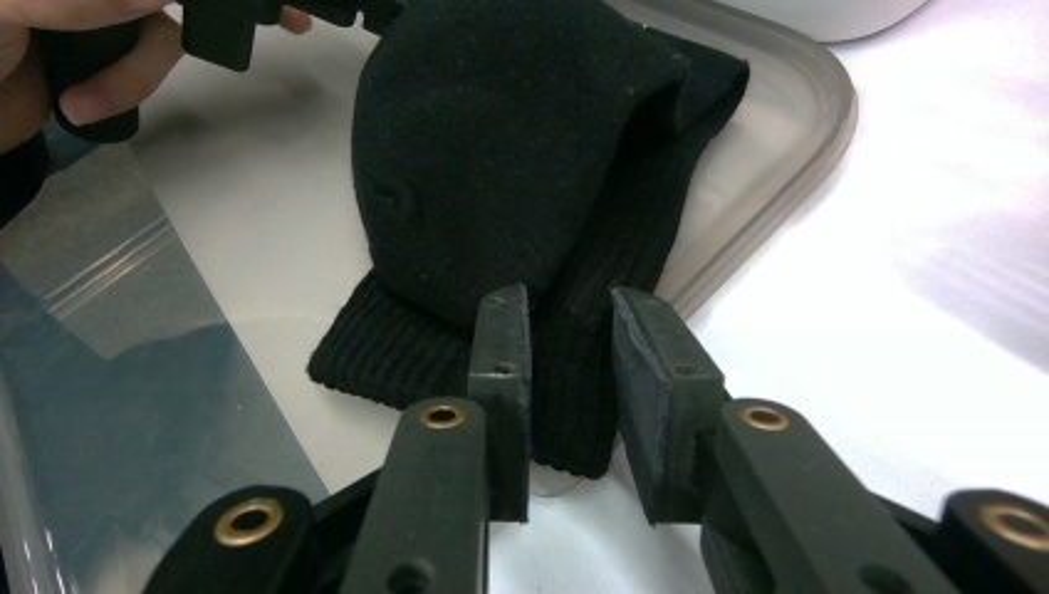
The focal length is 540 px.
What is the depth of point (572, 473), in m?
0.098
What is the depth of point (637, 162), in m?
0.124
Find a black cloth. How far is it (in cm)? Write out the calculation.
Location: (540, 115)
Edge pixels: (352, 153), (661, 266)
Span in the image = sqrt((661 - 352)^2 + (266 - 153)^2) = 329 px
Real span ≈ 6.9 cm
Distance from the camera = focal length * real span / span in the image = 540 * 6.9 / 329 = 11.3 cm
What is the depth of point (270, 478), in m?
0.123
